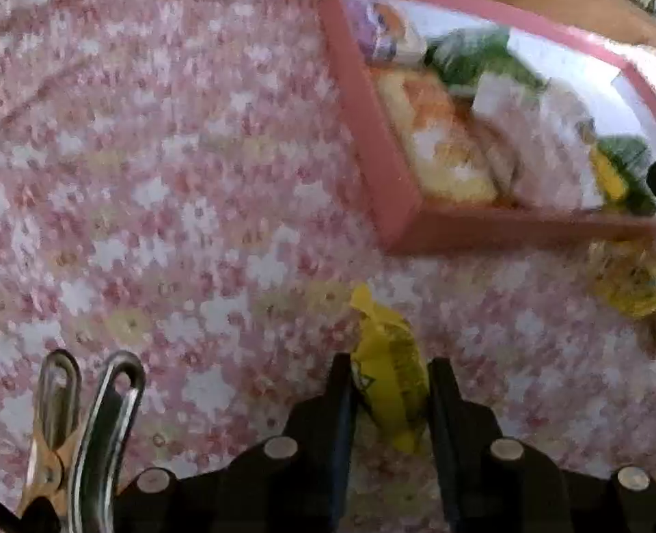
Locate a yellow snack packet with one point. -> (x=391, y=374)
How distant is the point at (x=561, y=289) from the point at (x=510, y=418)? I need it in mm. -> ~68 mm.
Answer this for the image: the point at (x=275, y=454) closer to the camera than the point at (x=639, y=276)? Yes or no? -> Yes.
